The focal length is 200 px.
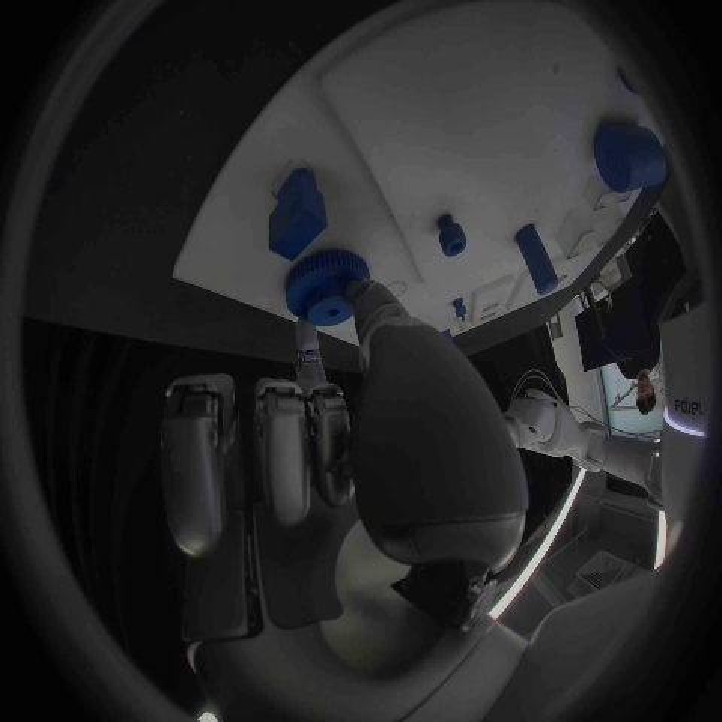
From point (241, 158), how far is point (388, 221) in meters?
0.080

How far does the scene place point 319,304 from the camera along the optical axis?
4.92 inches

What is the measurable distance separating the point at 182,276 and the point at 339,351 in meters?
0.222

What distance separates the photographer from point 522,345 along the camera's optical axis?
3.789 feet

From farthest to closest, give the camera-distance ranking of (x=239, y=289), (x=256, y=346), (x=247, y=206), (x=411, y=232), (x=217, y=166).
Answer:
(x=256, y=346)
(x=239, y=289)
(x=411, y=232)
(x=247, y=206)
(x=217, y=166)

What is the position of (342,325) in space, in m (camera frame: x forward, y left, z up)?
(0.213, 0.015, 0.030)

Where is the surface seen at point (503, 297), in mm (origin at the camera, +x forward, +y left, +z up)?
(217, -190, 66)

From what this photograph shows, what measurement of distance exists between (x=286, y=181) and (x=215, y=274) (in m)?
0.068

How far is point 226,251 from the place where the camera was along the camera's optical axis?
0.092 metres

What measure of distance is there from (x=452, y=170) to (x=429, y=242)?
41 mm

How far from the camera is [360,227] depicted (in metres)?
0.106

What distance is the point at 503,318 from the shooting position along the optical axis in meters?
0.343

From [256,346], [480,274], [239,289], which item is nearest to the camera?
[239,289]

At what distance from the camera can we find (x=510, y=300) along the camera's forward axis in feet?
0.800

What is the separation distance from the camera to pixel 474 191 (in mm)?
76

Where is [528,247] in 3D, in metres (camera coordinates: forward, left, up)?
(0.097, -0.114, 0.060)

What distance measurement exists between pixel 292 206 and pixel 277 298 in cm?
8.9

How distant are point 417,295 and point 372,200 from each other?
0.376 feet

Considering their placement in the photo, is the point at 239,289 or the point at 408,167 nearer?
the point at 408,167

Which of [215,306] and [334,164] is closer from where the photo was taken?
[334,164]

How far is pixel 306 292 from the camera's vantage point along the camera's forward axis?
4.89 inches

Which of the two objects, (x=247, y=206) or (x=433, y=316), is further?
(x=433, y=316)

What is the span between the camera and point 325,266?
112mm
